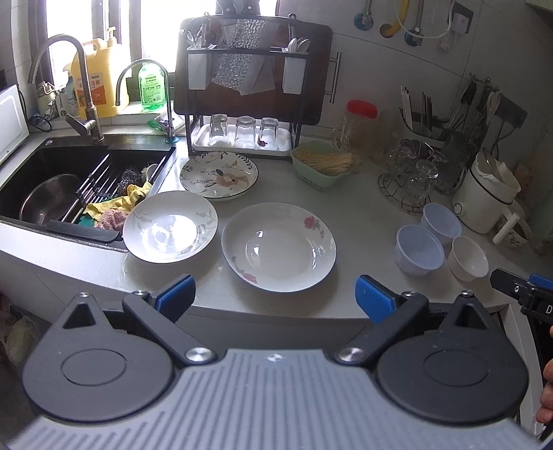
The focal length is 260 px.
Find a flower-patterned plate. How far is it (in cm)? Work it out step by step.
Location: (279, 247)
Opposite edges: (222, 247), (335, 247)
Apparent size = 335 - 222 = 113 px
True size ~ 20.0 cm
Depth = focal length * true size / apparent size = 260 * 20.0 / 113 = 46.0 cm
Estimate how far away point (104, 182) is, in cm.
66.8
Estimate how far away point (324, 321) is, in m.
0.397
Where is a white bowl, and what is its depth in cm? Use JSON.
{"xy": [467, 260], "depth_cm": 50.0}
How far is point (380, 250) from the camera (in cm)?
50.7
